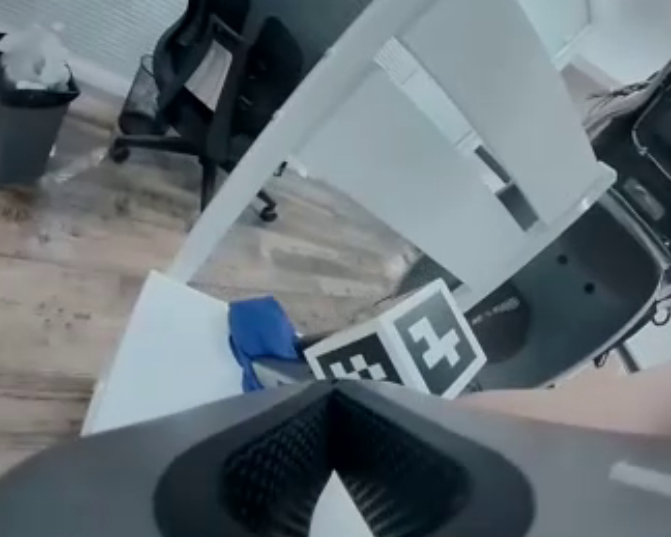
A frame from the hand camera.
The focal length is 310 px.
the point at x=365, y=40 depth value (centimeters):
19.4
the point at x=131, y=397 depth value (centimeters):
22.3
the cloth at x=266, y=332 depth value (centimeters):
30.1
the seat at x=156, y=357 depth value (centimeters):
25.8
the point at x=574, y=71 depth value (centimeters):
193.0
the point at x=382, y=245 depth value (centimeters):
208.8
